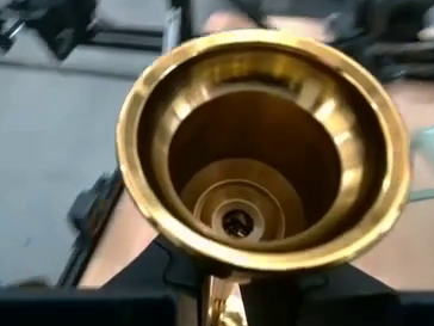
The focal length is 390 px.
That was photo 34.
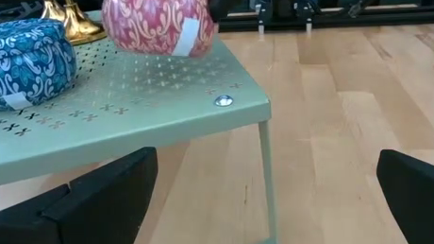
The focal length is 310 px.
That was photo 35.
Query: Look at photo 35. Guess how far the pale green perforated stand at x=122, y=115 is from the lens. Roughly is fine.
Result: From where the picture was taken, the pale green perforated stand at x=122, y=115 is about 0.16 meters away.
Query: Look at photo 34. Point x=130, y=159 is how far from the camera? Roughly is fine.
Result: The range from the camera to point x=130, y=159 is 0.07 meters.
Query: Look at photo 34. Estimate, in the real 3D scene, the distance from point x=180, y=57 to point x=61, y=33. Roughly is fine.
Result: The actual distance between point x=180, y=57 and point x=61, y=33 is close to 0.70 meters.
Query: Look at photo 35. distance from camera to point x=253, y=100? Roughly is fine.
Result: The camera sees point x=253, y=100 at a depth of 0.16 meters.
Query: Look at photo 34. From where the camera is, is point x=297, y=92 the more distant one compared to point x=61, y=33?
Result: no
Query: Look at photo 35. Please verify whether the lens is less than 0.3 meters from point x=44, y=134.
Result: yes
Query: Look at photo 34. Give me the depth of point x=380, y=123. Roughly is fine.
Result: Point x=380, y=123 lies at roughly 0.08 meters from the camera.
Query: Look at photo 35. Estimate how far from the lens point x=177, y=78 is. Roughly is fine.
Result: The range from the camera to point x=177, y=78 is 0.20 meters.
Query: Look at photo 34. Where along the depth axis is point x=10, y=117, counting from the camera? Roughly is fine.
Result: Relative to the camera, point x=10, y=117 sits at a depth of 1.97 meters.
